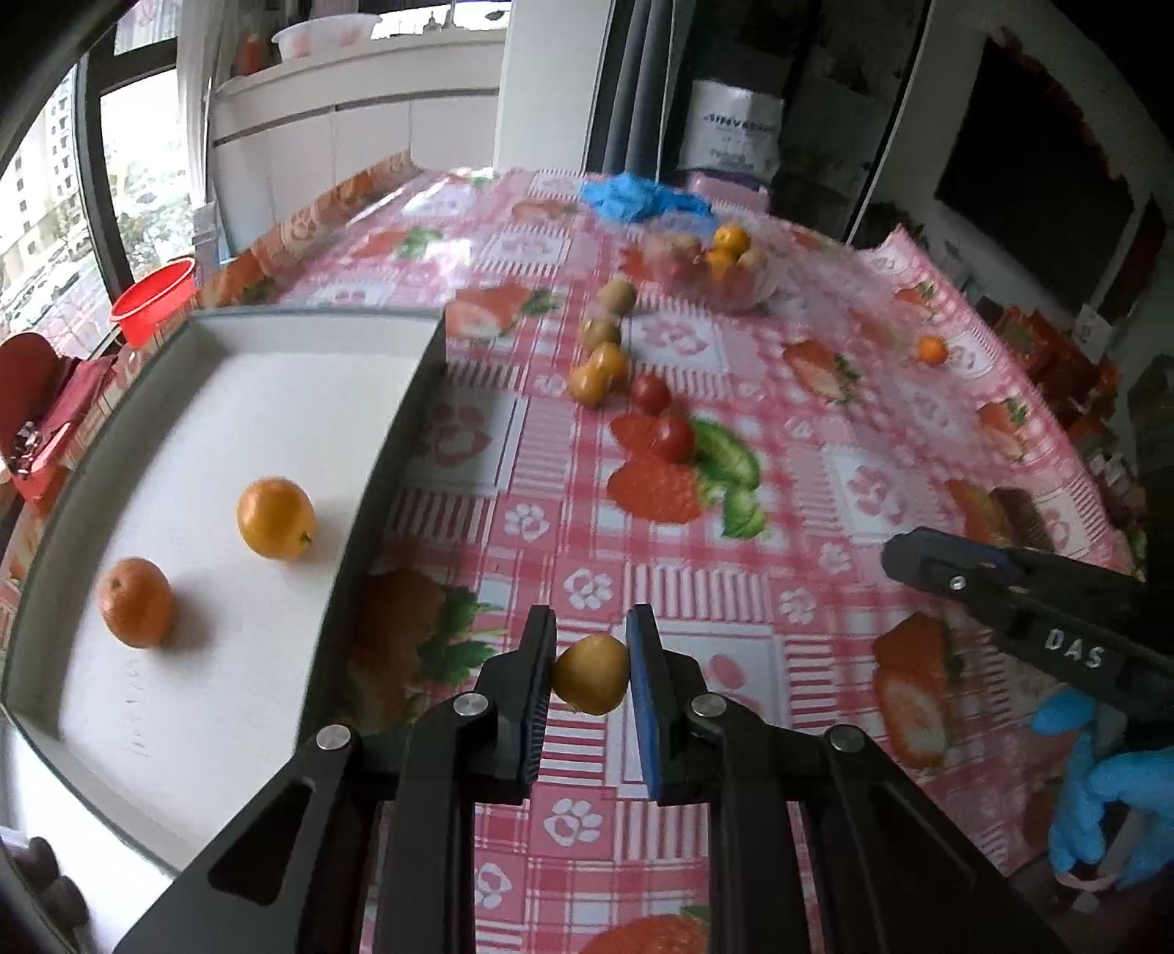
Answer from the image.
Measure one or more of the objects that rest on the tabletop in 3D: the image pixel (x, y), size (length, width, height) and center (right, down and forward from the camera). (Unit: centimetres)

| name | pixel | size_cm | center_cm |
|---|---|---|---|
| red cherry tomato | [673, 439] | [1.9, 1.9, 1.8] | [4.3, -1.7, 22.7] |

